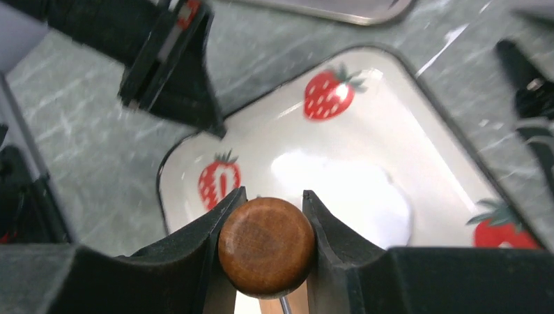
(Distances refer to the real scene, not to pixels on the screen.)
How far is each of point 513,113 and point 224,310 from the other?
0.26 metres

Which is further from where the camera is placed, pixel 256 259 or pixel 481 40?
pixel 481 40

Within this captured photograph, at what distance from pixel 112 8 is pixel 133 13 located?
0.043ft

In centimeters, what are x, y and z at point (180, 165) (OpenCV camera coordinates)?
(-10.1, 0.9, 31.7)

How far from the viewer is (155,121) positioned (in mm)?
363

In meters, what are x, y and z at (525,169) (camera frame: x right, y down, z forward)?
(0.188, 0.010, 0.221)

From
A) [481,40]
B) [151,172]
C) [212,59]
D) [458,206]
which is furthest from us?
[212,59]

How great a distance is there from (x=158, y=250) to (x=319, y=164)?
0.21 m

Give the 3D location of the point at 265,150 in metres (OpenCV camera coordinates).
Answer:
(-0.011, -0.006, 0.296)

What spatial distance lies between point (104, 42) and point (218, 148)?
0.445 feet

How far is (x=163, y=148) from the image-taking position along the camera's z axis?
0.34 m

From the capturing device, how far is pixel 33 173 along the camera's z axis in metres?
0.40

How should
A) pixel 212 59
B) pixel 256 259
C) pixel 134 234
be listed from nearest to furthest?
pixel 256 259
pixel 134 234
pixel 212 59

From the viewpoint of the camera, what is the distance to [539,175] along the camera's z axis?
0.22 meters

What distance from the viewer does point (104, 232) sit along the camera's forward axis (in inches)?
13.13

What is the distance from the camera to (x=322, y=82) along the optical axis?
0.30m

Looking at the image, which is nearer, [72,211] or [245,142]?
[245,142]

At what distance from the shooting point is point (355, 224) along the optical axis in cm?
24.6

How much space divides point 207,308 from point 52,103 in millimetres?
484

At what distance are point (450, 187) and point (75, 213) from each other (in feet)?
1.29

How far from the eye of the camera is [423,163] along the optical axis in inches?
9.56

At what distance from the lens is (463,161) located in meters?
0.23

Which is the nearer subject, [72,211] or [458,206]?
[458,206]
